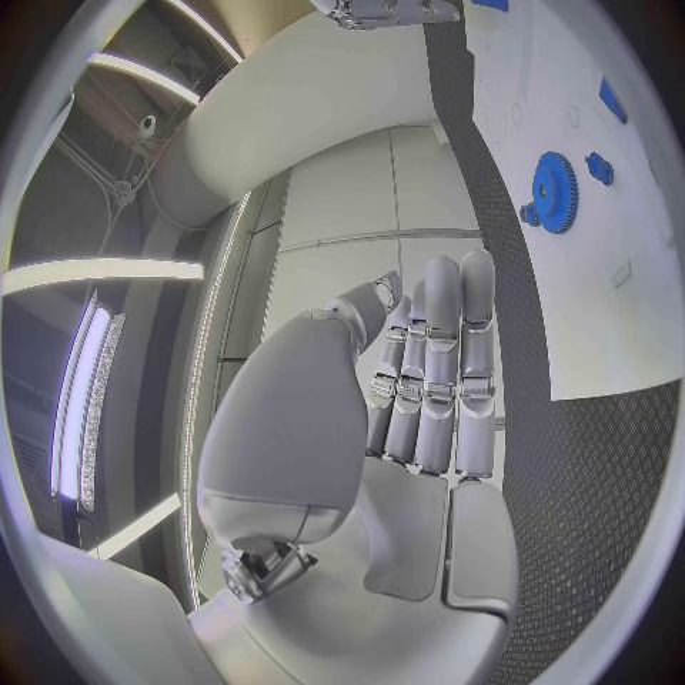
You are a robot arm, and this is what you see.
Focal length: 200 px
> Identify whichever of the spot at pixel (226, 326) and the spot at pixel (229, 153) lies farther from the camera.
The spot at pixel (226, 326)
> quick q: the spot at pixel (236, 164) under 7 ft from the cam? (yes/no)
Yes
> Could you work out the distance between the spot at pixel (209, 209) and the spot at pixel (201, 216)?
0.5 ft
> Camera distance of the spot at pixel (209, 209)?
4.6 ft
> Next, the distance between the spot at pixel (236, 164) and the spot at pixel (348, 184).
2.8 ft
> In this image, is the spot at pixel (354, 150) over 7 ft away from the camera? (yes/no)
No
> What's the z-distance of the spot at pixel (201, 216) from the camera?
4.8 ft
